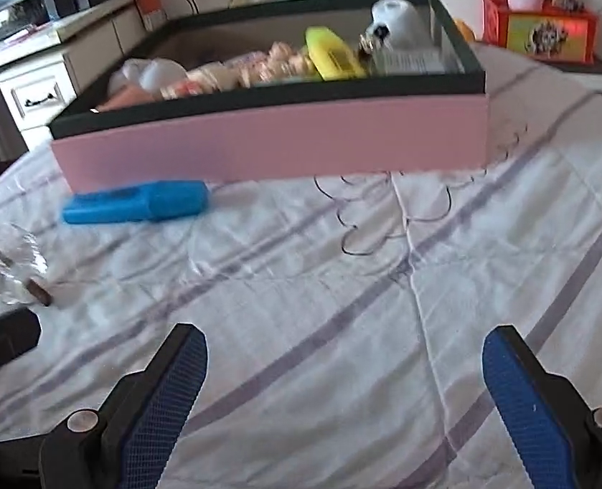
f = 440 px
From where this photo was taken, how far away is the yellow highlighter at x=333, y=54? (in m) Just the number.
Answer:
0.261
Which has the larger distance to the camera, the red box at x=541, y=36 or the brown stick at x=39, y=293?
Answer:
red box
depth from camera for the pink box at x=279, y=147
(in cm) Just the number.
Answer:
24.7
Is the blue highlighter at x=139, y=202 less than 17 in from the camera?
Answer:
Yes.
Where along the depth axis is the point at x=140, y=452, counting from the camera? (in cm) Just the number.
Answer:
7.6
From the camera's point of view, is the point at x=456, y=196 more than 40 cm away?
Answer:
No.
